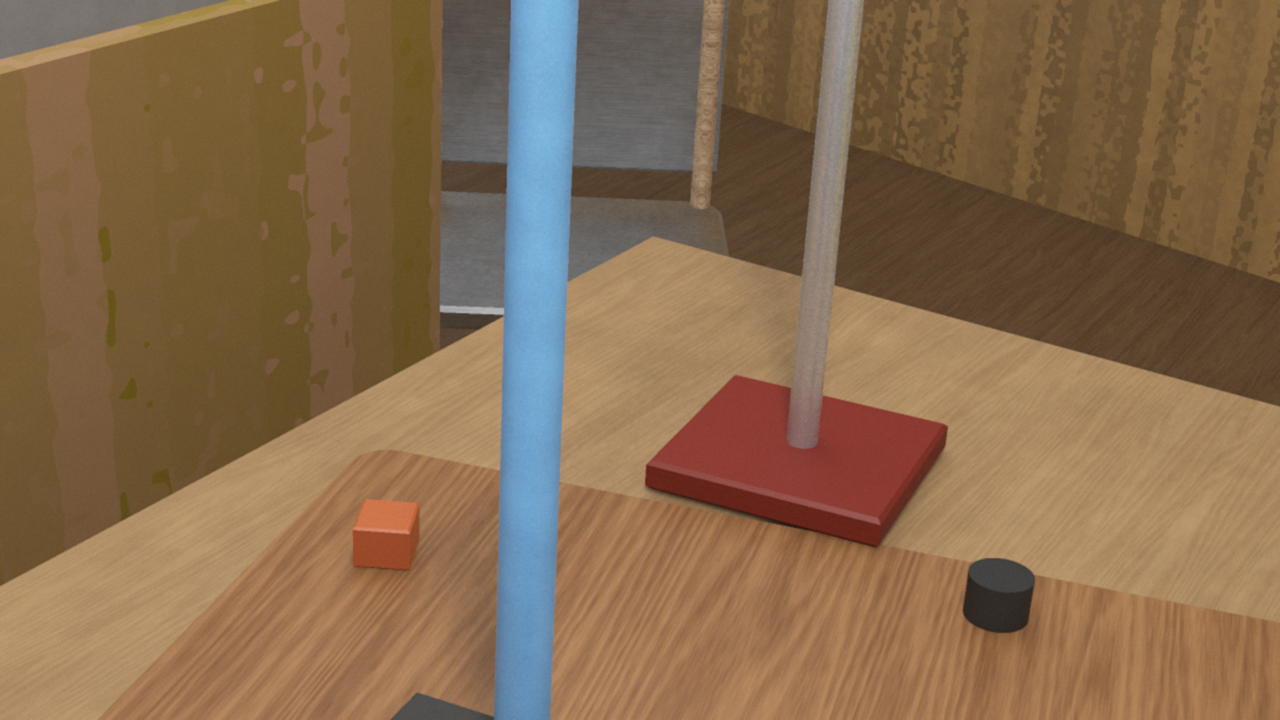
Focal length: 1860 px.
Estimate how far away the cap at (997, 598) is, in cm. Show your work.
True size ≈ 3.2 cm
Opposite edges: (992, 631), (1004, 559)
Size in the image = √((1004 − 992)² + (631 − 559)²) = 73 px
Distance = focal length × true size ÷ size in the image = 1860 × 3.2 ÷ 73 = 81.5 cm
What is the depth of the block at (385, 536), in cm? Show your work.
True size ≈ 2.9 cm
Opposite edges: (383, 568), (388, 501)
Size in the image = √((388 − 383)² + (568 − 501)²) = 67 px
Distance = focal length × true size ÷ size in the image = 1860 × 2.9 ÷ 67 = 80.5 cm
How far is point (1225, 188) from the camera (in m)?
3.77
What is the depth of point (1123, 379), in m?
1.01
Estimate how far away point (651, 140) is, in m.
2.59
